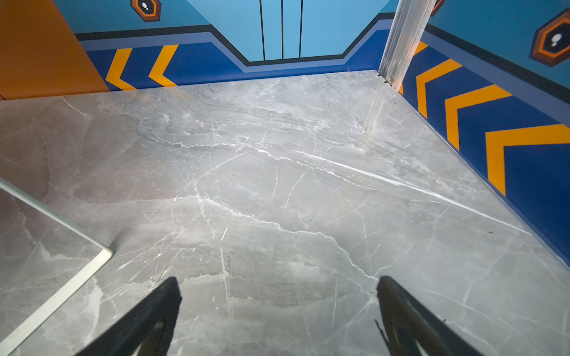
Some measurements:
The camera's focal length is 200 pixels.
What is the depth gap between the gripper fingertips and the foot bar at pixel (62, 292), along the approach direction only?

1.5 inches ahead.

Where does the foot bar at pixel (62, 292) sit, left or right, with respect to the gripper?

Left, as far as I can tell.

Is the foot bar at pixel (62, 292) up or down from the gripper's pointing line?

Go down.

